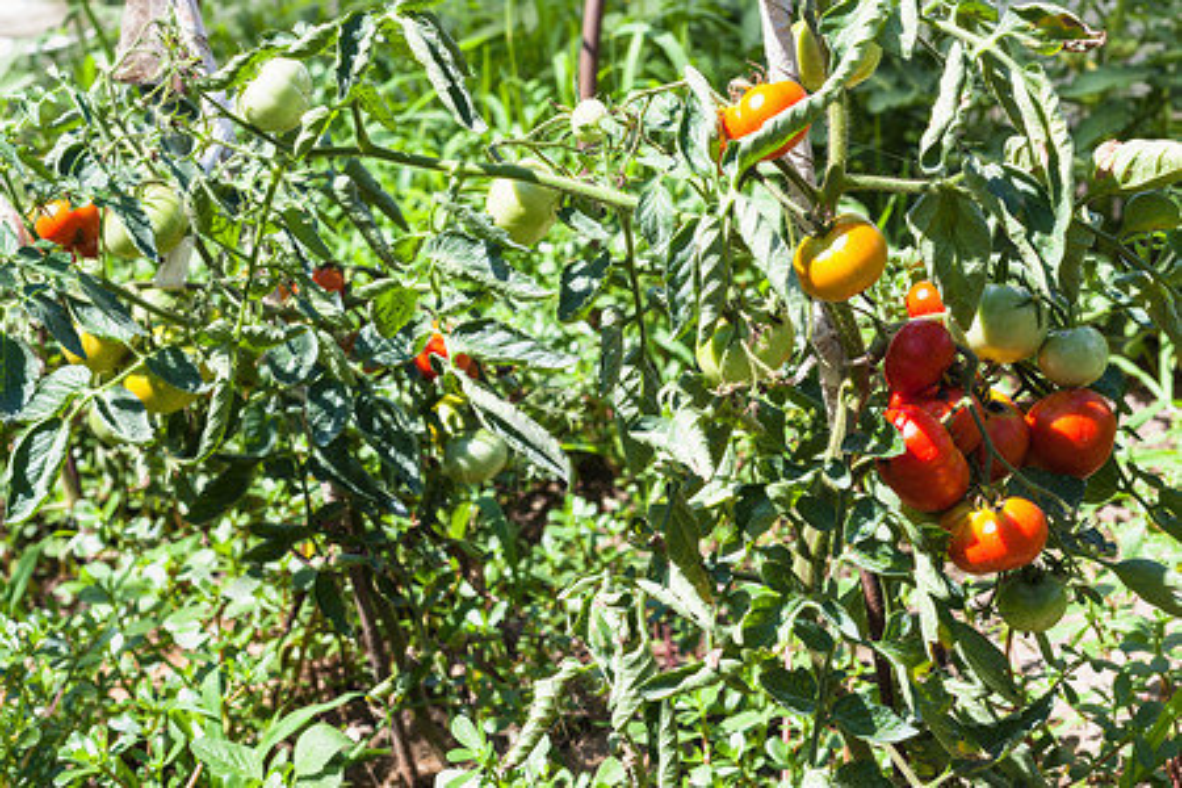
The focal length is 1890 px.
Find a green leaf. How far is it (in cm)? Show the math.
Pixel: (954, 248)
Edge pixels: (939, 190), (970, 324)
Apparent size = √((970 − 939)² + (324 − 190)²) = 138 px
Real size ≈ 8.1 cm
Distance from the camera = focal length × real size / apparent size = 1890 × 8.1 / 138 = 110.9 cm
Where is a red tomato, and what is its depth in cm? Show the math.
Pixel: (925, 463)
Edge pixels: (902, 405), (941, 510)
Apparent size = √((941 − 902)² + (510 − 405)²) = 112 px
Real size ≈ 7.1 cm
Distance from the camera = focal length × real size / apparent size = 1890 × 7.1 / 112 = 119.8 cm
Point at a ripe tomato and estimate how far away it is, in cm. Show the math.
Pixel: (996, 537)
Edge pixels: (949, 542), (1046, 529)
Apparent size = √((1046 − 949)² + (542 − 529)²) = 98 px
Real size ≈ 6.0 cm
Distance from the camera = focal length × real size / apparent size = 1890 × 6.0 / 98 = 115.7 cm
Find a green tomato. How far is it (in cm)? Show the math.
Pixel: (744, 350)
Edge pixels: (700, 366), (794, 332)
Apparent size = √((794 − 700)² + (366 − 332)²) = 100 px
Real size ≈ 6.5 cm
Distance from the camera = focal length × real size / apparent size = 1890 × 6.5 / 100 = 122.8 cm
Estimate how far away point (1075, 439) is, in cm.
119.4
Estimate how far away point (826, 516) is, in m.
1.230
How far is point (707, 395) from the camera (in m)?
1.228
